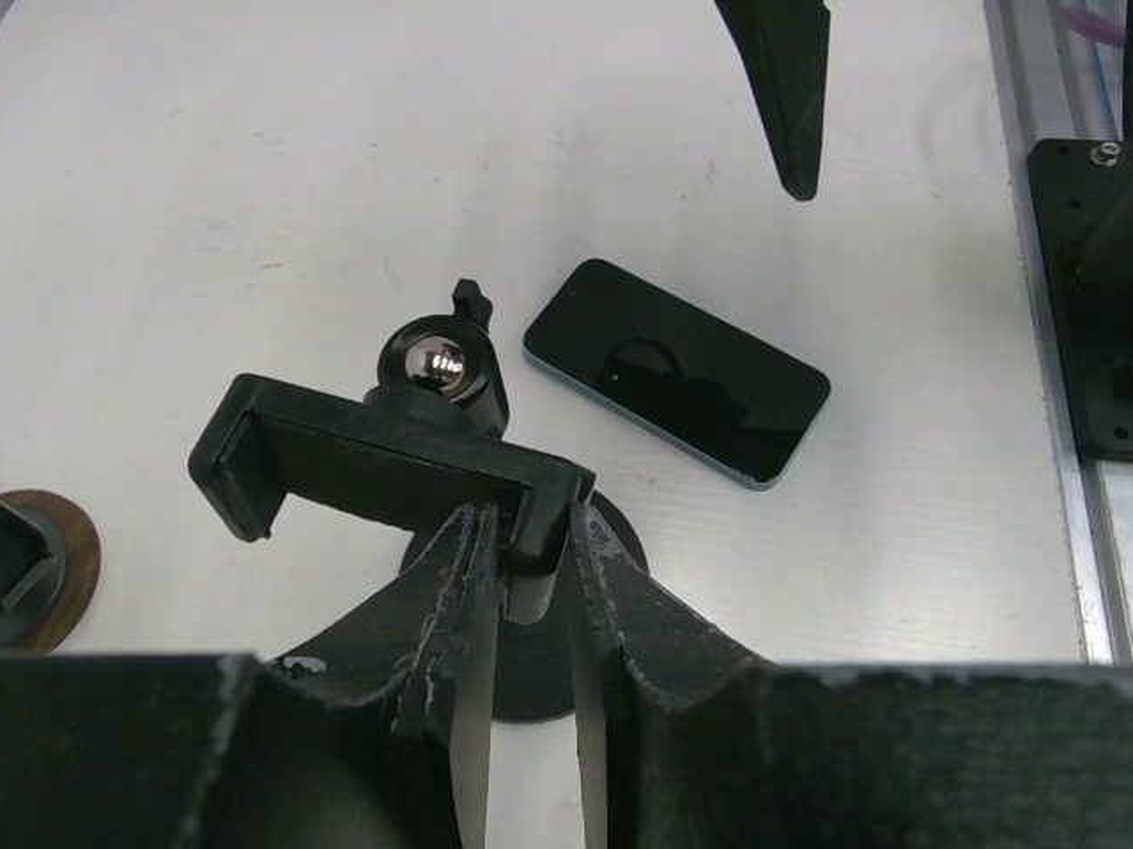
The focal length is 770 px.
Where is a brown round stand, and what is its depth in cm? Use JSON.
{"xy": [87, 547], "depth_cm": 37.0}
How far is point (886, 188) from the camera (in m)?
0.436
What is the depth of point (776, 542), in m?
0.349
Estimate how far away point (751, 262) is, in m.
0.420
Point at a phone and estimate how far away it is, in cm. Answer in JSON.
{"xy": [634, 345], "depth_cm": 39.3}
